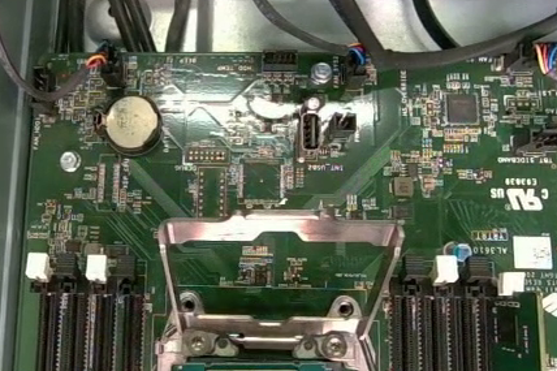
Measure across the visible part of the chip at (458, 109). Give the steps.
Real size ≈ 1.2 cm
Opposite edges: (445, 109), (478, 109)
Size in pixels = 478 - 445 = 33 px
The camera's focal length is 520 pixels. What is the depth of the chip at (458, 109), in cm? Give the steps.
Depth = focal length × real size / size in pixels = 520 × 1.2 / 33 = 18.9 cm
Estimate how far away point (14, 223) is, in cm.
18.8
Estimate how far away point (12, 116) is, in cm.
18.7
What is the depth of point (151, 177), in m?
0.193
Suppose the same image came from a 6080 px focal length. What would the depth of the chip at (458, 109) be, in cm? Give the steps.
Depth = focal length × real size / size in pixels = 6080 × 1.2 / 33 = 221.1 cm
